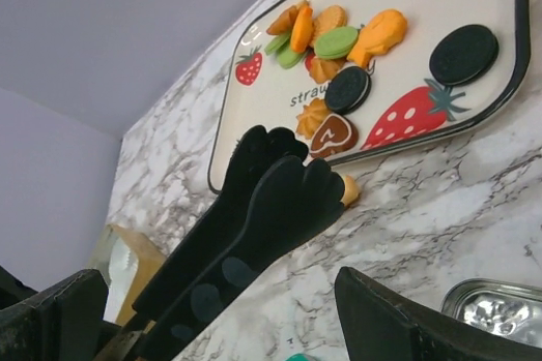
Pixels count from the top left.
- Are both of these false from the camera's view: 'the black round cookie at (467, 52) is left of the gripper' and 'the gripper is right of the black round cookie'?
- Yes
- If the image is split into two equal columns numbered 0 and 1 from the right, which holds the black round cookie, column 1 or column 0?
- Column 0
